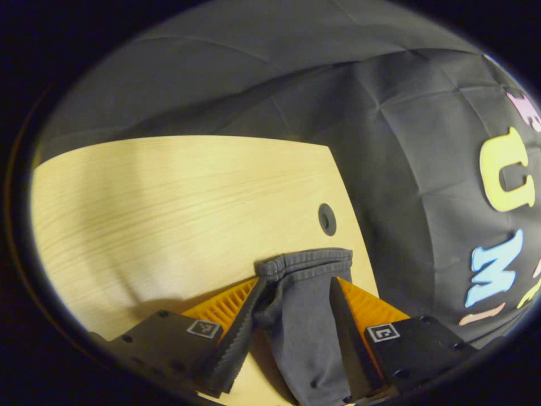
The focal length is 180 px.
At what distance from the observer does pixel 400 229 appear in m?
0.489

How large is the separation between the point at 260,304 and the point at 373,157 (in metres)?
0.607

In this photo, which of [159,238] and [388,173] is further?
[388,173]

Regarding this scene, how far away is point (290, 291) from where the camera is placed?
0.479ft

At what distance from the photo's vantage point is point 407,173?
453 millimetres

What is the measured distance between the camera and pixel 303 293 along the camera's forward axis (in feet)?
0.508

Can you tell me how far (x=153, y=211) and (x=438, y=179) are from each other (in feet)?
2.214

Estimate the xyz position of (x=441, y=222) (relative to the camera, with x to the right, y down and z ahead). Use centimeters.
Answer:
(55.1, 7.0, 38.6)

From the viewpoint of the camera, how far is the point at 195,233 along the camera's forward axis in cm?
12.2

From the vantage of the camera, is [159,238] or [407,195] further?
[407,195]

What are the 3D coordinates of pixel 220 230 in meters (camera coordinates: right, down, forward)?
(-0.040, 0.024, 0.137)

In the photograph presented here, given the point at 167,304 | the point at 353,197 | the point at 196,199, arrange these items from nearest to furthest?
the point at 167,304, the point at 196,199, the point at 353,197

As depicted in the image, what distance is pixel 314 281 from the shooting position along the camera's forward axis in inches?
6.75

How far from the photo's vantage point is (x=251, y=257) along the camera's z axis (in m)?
0.147

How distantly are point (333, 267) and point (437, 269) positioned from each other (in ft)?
1.871

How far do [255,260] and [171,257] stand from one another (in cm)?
7.1

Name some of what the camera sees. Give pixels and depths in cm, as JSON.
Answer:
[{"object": "hemmed cuff", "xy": [306, 263], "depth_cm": 17.5}]

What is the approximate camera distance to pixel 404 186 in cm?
46.7
